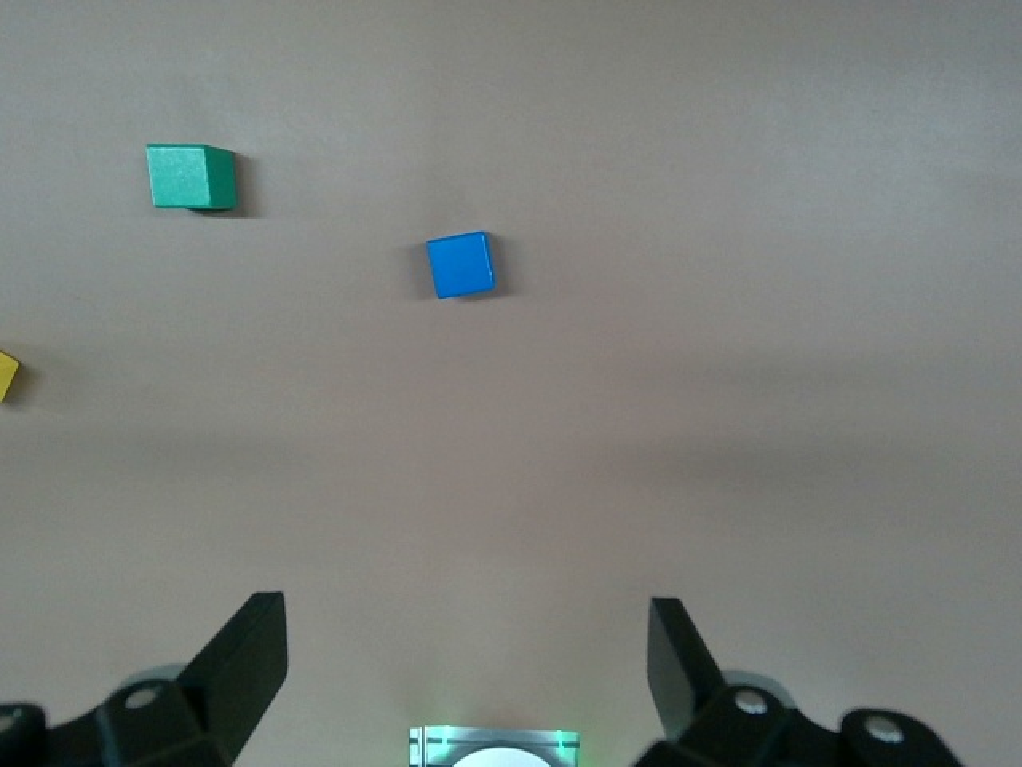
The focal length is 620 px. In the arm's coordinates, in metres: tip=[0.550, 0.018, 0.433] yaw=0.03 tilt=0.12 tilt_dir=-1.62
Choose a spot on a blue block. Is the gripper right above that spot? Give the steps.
Blue block: at (460, 264)
Going straight down, the gripper lands at: (503, 341)
Offset right in the picture ≈ -0.034 m
Offset up in the picture ≈ 0.074 m
Picture right, in the arm's axes = (cos(yaw), sin(yaw)) = (cos(0.03), sin(0.03)) = (1.000, 0.030)
Picture up, in the arm's axes = (-sin(yaw), cos(yaw)) = (-0.030, 1.000)
Move = offset right × picture right + offset up × picture up = -0.034 × (1.000, 0.030) + 0.074 × (-0.030, 1.000) = (-0.036, 0.073) m
New position = tip + move = (0.550, 0.018) + (-0.036, 0.073) = (0.514, 0.091) m
Length of the move = √((-0.036)² + 0.073²) = 0.081 m
Lined up (within 0.02 m)? 0.081 ≥ 0.02, so no
